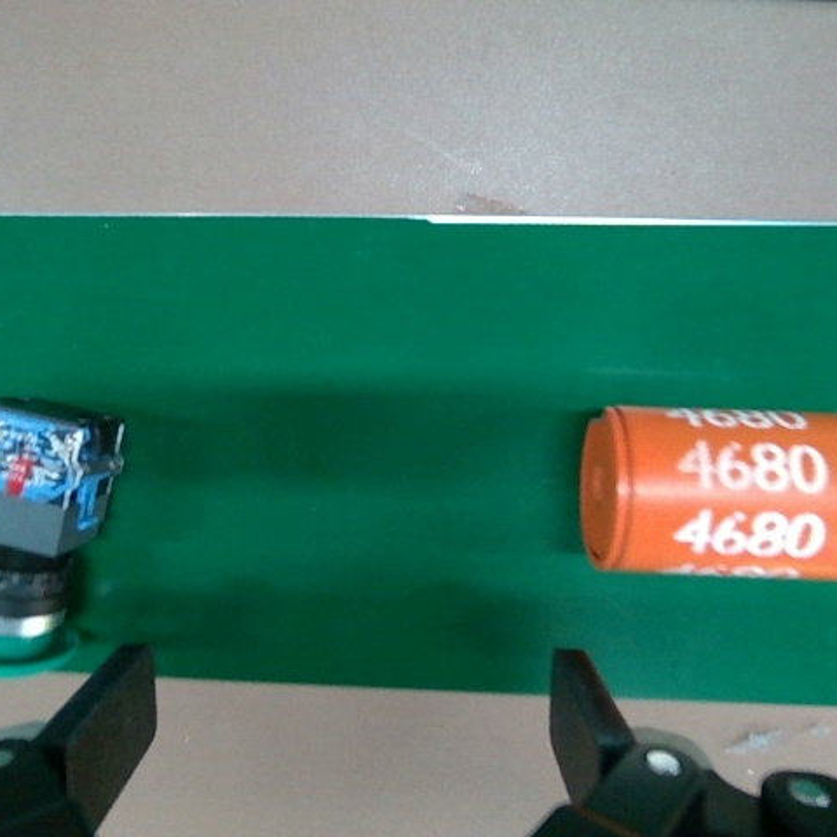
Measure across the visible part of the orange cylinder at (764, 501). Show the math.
Actual span: about 4.3 cm
Opposite edges: (762, 575), (768, 411)
Apparent span = sqrt((768 - 762)^2 + (575 - 411)^2) = 164 px
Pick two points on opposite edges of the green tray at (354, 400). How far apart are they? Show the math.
Actual span: about 14.5 cm
Opposite edges: (396, 686), (402, 220)
Apparent span = sqrt((402 - 396)^2 + (686 - 220)^2) = 466 px
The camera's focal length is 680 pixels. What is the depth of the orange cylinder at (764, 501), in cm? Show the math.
Depth = focal length * actual span / apparent span = 680 * 4.3 / 164 = 17.8 cm
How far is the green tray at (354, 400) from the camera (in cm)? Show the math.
Depth = focal length * actual span / apparent span = 680 * 14.5 / 466 = 21.2 cm
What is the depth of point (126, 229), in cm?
19.5
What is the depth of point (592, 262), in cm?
19.1
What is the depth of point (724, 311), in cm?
19.1
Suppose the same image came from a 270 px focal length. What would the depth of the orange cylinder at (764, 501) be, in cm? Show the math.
Depth = focal length * actual span / apparent span = 270 * 4.3 / 164 = 7.1 cm
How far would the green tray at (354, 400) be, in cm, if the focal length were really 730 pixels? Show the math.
Depth = focal length * actual span / apparent span = 730 * 14.5 / 466 = 22.7 cm
